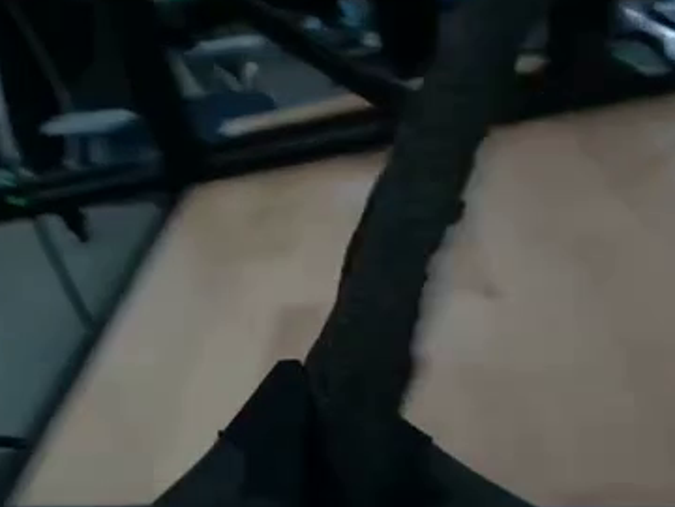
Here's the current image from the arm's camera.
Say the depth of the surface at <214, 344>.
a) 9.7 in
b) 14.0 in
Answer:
b)
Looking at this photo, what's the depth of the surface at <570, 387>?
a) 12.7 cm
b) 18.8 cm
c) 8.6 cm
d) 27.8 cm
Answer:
d)
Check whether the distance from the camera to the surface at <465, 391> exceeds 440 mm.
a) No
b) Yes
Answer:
a)
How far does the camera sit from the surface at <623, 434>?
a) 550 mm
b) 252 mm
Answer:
b)
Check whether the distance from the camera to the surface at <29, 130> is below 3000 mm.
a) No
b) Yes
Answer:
b)
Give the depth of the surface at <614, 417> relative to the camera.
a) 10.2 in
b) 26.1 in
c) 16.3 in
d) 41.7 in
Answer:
a)
